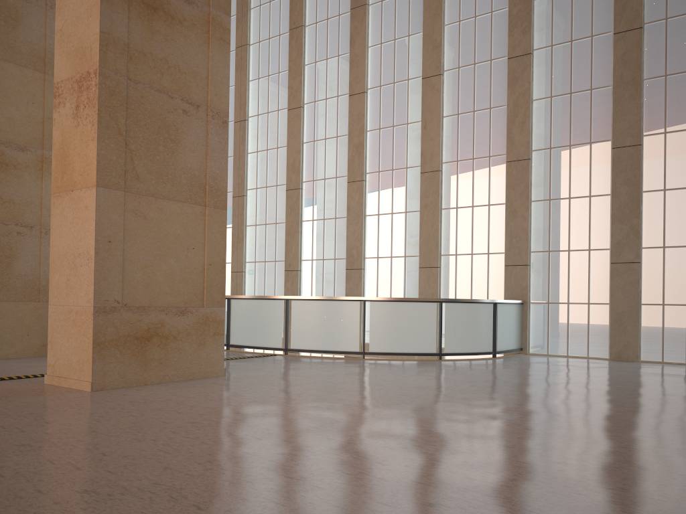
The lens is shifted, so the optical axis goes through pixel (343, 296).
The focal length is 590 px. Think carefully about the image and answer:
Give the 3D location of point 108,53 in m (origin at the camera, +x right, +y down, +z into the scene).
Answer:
(-4.08, -4.24, 10.34)

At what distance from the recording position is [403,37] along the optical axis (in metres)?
22.6

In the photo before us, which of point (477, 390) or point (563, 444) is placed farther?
point (477, 390)

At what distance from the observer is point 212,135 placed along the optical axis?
40.3 ft

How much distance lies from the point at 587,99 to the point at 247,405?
15.4 m

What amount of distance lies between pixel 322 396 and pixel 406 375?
11.7ft

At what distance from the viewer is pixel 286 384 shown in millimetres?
11415

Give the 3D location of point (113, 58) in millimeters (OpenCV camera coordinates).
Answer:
(-4034, -4175, 10422)

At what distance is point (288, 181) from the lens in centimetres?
2567

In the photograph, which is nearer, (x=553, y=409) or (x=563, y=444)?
(x=563, y=444)

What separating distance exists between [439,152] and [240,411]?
1547cm

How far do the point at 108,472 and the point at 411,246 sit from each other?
1777 cm

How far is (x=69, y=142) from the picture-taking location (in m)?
10.7

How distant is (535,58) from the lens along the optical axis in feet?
64.4

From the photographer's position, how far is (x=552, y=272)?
19.2 m

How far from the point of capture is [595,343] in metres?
18.4

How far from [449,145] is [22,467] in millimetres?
18645

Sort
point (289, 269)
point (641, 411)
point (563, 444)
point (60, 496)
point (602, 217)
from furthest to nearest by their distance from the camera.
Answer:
point (289, 269)
point (602, 217)
point (641, 411)
point (563, 444)
point (60, 496)

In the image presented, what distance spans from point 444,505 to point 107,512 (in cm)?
257

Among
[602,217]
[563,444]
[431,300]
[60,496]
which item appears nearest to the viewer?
[60,496]

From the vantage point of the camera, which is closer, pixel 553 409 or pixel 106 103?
pixel 553 409

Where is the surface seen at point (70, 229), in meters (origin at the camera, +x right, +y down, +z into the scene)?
(-4.89, -1.19, 10.62)

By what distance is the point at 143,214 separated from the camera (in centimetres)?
1098
